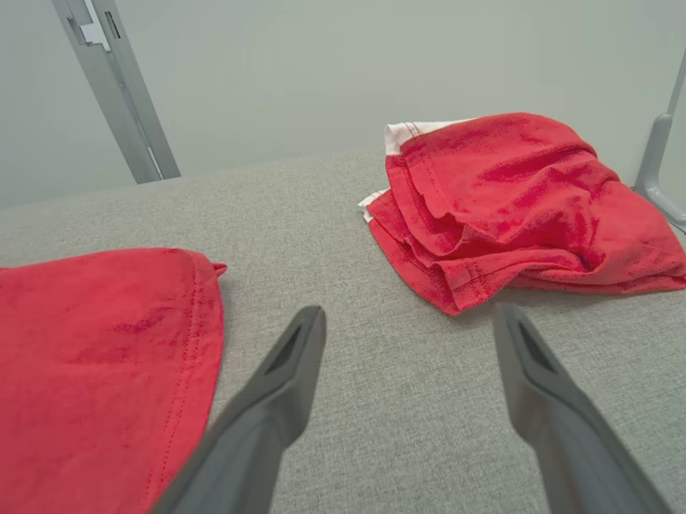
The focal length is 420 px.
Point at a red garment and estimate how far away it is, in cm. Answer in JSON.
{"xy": [505, 210], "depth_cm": 23.8}
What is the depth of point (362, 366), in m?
0.213
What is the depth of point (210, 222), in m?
0.327
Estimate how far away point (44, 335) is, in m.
0.191
